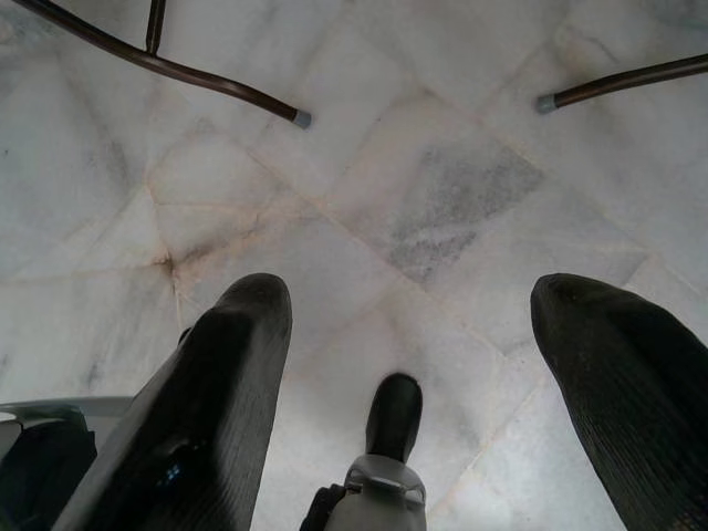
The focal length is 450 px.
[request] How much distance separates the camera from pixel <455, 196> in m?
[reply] Roughly 0.676 meters from the viewpoint.
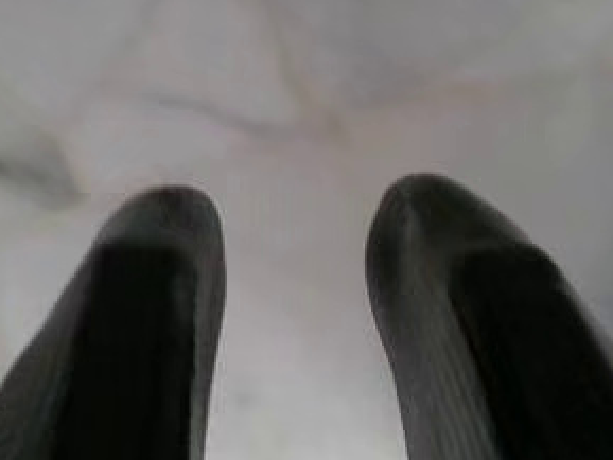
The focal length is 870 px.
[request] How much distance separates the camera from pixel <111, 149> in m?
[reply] Roughly 0.735 meters from the viewpoint.
